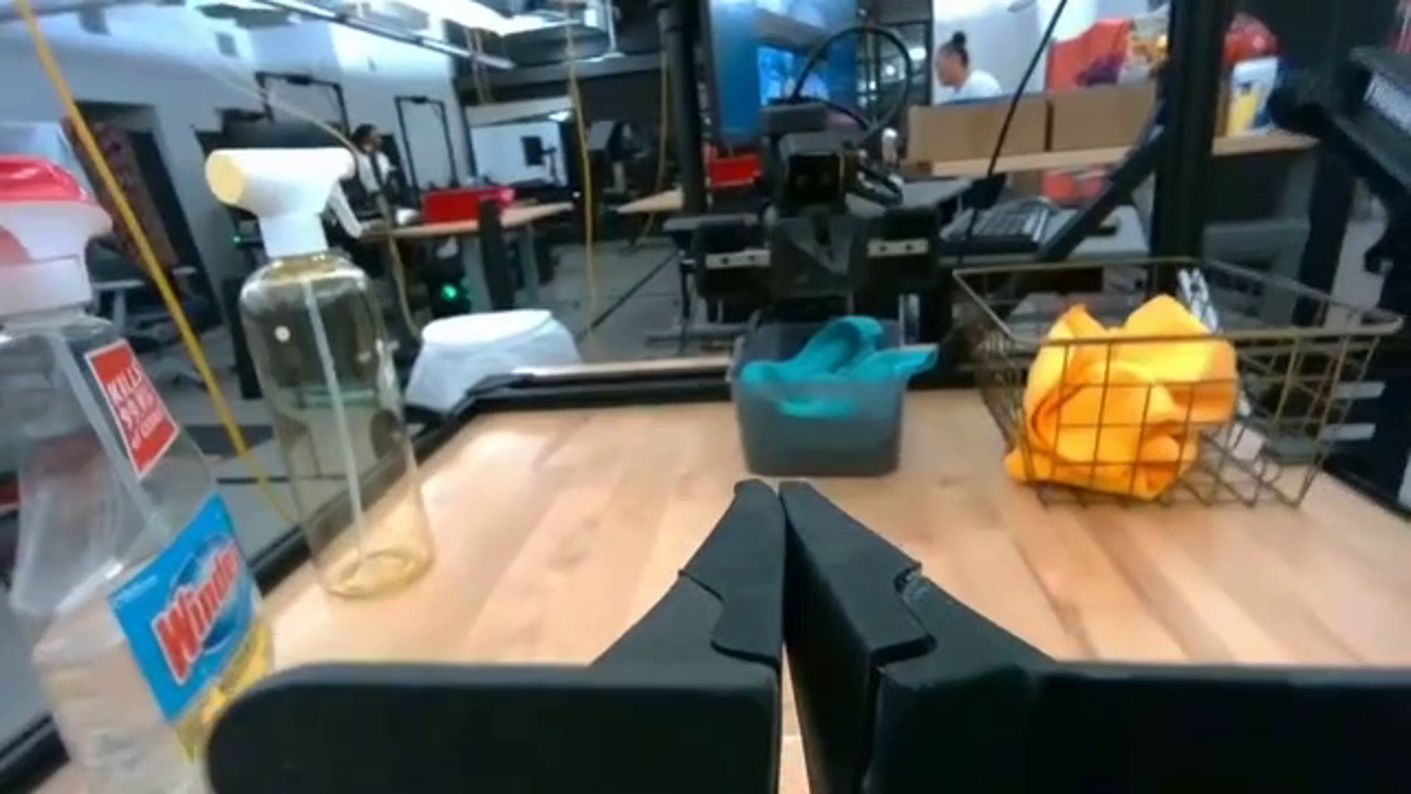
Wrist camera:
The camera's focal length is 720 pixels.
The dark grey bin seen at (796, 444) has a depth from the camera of 56.0 centimetres.
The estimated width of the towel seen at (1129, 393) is 13.3 centimetres.
